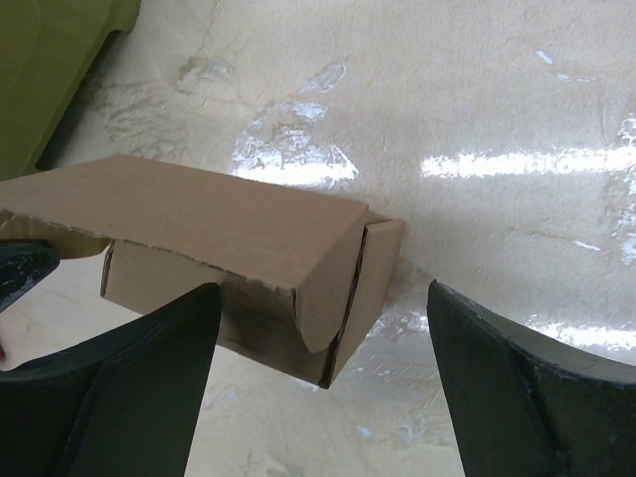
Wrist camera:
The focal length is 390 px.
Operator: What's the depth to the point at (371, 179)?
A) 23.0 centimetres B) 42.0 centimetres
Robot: A)
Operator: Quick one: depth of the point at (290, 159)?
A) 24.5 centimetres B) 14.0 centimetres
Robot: A)
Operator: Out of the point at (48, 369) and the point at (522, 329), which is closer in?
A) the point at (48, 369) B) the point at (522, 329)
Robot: A)
